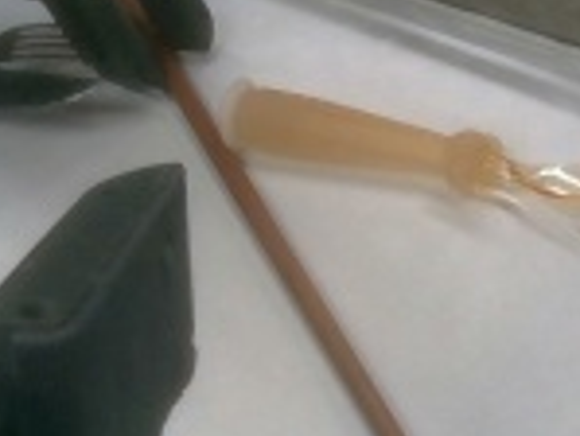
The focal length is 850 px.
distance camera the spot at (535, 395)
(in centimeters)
18
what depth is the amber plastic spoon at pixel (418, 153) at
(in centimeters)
23
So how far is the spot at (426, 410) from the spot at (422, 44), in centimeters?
13
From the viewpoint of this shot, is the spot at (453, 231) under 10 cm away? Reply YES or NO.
NO
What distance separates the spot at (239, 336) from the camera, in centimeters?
21
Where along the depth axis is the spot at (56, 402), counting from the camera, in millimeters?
68
